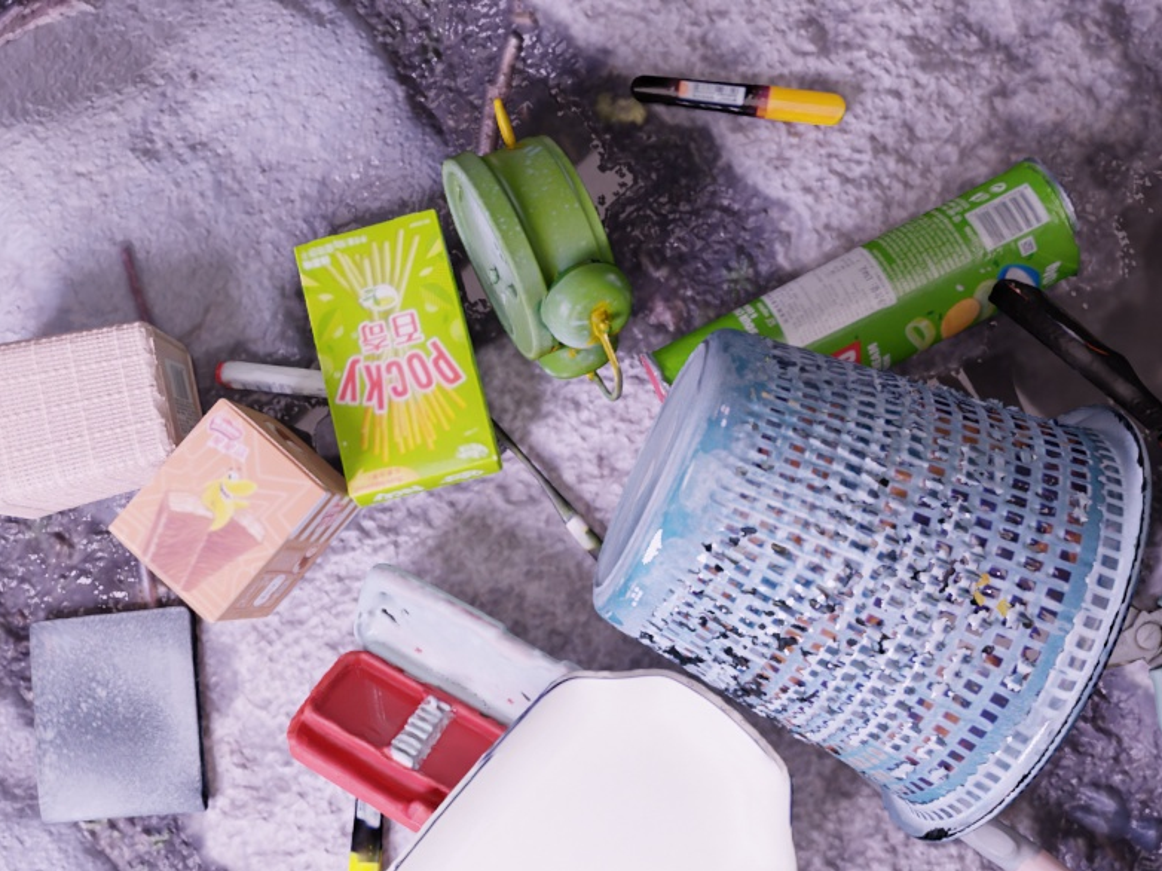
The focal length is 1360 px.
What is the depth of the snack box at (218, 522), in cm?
75.5
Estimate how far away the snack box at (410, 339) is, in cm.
77.1
